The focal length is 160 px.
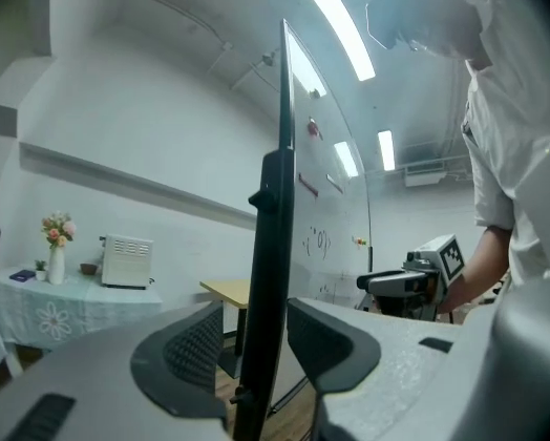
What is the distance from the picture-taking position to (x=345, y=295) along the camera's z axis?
416 mm

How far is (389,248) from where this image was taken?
3.638 m

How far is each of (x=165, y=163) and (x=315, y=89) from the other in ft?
4.770

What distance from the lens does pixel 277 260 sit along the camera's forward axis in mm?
145

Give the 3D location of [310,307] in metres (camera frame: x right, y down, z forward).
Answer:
(0.021, 0.049, 0.084)

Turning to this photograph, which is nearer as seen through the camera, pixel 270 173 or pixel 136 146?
pixel 270 173

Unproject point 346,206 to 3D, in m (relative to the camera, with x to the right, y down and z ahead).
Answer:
(0.220, -0.043, 0.472)

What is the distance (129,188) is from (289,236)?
5.169 ft

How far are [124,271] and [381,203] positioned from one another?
5092 millimetres

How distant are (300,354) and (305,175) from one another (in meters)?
0.222

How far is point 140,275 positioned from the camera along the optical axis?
97.5 centimetres

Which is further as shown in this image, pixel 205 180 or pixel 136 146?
pixel 205 180

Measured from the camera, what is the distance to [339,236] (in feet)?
1.234

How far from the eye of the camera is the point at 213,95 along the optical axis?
167.7 cm

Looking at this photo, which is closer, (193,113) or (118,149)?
(118,149)

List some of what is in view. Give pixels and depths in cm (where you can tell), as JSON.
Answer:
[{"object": "white appliance", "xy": [126, 261], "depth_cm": 90.2}, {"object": "clothed table", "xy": [53, 303]}]

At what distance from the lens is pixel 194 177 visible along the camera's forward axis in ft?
4.862

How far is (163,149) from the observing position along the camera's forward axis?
4.011 feet
